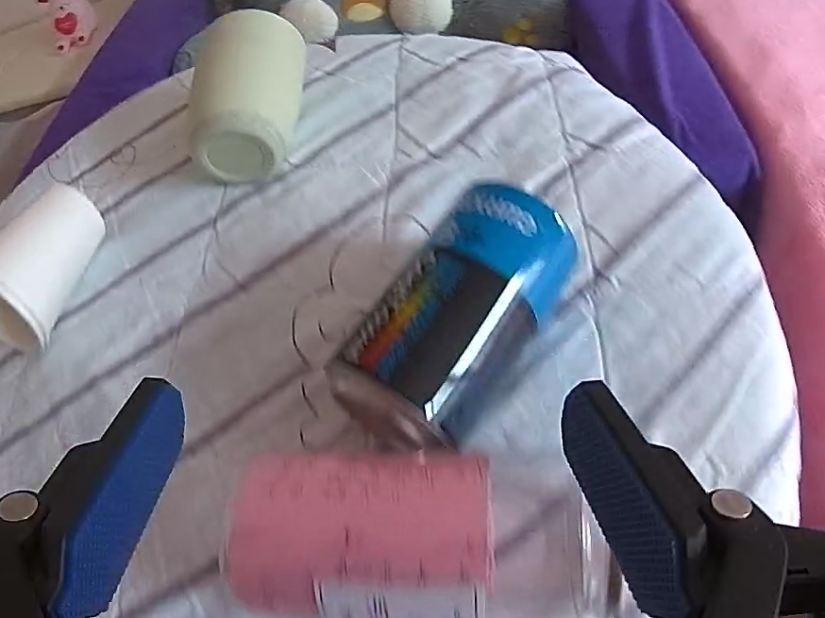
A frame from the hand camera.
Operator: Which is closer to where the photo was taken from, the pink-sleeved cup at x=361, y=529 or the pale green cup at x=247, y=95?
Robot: the pink-sleeved cup
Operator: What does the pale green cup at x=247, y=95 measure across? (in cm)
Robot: approx. 7.4 centimetres
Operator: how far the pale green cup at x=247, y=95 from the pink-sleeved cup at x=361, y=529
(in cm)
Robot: approx. 26.0 centimetres
